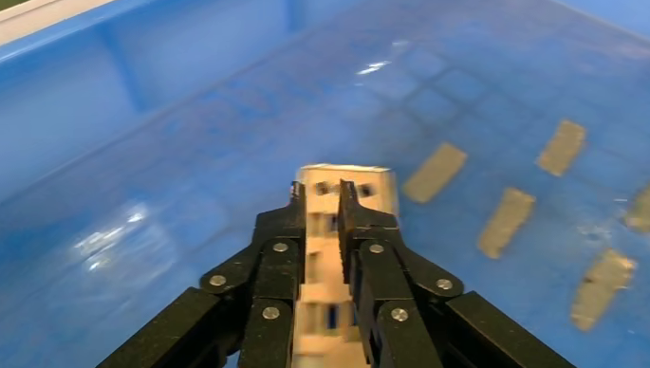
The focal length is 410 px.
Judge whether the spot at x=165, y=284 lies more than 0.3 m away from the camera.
Nope
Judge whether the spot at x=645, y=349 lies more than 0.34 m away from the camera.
Nope
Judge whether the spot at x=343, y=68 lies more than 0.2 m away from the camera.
Yep
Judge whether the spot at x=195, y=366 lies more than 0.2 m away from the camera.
Nope
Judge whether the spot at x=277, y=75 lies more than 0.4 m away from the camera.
Nope
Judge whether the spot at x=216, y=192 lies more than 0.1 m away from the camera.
Yep
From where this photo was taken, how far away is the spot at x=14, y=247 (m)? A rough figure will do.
Roughly 0.20 m
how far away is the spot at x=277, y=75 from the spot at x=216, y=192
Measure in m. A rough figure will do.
Roughly 0.10 m
